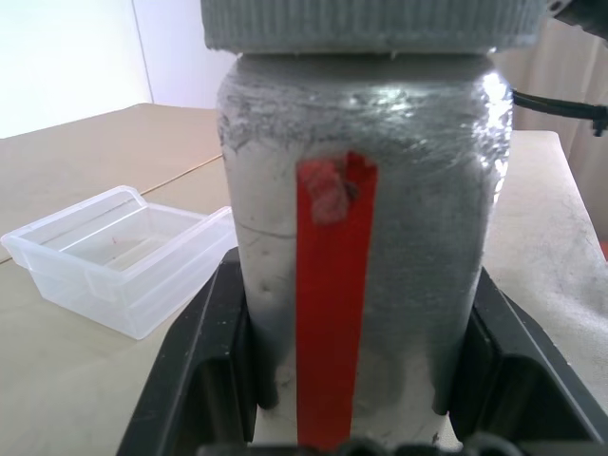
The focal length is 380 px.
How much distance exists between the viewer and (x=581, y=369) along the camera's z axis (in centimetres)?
17.5

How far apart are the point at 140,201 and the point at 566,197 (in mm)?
379

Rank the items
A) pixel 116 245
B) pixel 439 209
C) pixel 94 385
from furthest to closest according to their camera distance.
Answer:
pixel 116 245 > pixel 94 385 > pixel 439 209

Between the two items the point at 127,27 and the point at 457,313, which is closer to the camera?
the point at 457,313

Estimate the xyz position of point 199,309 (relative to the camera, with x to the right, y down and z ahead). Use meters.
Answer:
(-0.019, 0.015, 0.068)

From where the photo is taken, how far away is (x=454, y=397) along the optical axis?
0.07 meters

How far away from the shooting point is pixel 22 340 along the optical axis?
208 millimetres

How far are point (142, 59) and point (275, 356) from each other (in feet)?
3.22

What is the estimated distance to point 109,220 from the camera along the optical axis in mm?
281

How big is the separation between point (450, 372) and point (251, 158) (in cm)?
5.2

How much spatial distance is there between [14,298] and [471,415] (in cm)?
28.6

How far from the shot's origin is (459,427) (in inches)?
2.71

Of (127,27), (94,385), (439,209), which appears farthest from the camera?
(127,27)

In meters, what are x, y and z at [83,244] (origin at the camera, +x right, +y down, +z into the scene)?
(-0.157, 0.013, 0.262)

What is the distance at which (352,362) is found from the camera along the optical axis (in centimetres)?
6.1

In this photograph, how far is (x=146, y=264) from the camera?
7.66 inches

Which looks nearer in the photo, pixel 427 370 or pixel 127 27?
pixel 427 370

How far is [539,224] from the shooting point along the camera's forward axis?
30.2cm

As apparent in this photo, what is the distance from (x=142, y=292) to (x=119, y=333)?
34 millimetres

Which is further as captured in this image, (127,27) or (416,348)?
(127,27)

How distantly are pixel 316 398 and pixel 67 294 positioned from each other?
21.1cm

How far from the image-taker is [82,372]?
0.18 meters

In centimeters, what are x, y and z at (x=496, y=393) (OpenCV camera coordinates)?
(3.1, 2.8, 6.1)
